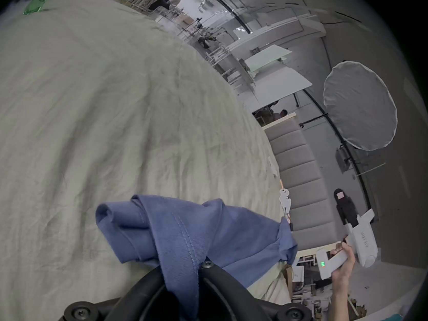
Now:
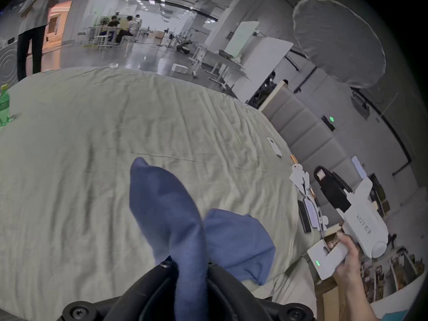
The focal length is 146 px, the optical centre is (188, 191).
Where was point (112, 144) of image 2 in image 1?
[178, 94]
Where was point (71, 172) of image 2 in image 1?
[126, 95]
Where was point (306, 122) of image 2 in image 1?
[302, 156]
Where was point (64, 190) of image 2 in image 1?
[111, 114]
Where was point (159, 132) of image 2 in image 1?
[214, 111]
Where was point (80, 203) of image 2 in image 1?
[139, 149]
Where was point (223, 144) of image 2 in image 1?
[250, 149]
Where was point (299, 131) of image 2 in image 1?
[293, 161]
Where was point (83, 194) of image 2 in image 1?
[145, 137]
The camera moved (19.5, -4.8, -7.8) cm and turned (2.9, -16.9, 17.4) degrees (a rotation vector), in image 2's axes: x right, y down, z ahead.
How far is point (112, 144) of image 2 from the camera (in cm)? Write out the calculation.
Same point in image 1: (178, 94)
Lens distortion: too large to triangulate
Depth by eye ≈ 32.9 cm
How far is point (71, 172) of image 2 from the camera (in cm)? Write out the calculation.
Same point in image 1: (126, 95)
Lens distortion: too large to triangulate
Depth by eye ≈ 25.2 cm
